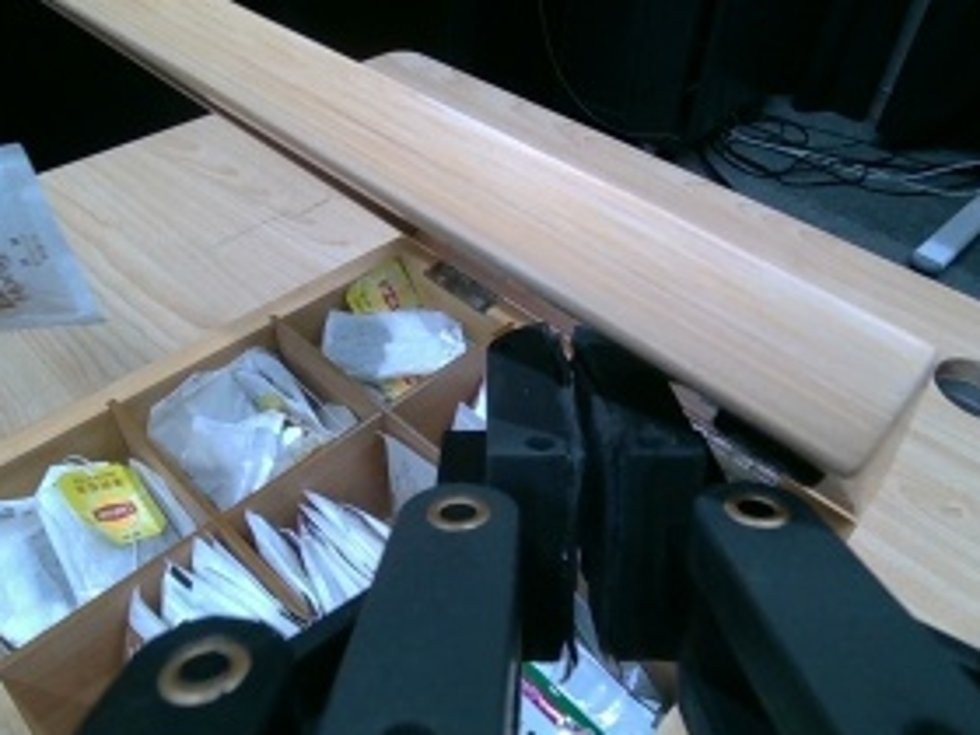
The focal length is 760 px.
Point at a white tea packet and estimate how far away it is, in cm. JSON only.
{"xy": [8, 253], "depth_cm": 26.3}
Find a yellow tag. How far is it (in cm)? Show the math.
Position in the image: (117, 509)
Opposite edges: (85, 521), (140, 484)
Span in the image = sqrt((140 - 85)^2 + (521 - 484)^2) = 66 px
Actual span: about 2.1 cm
Depth = focal length * actual span / span in the image = 760 * 2.1 / 66 = 24.2 cm
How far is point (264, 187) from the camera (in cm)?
52.0
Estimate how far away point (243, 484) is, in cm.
26.0
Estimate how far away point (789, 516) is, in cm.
7.1
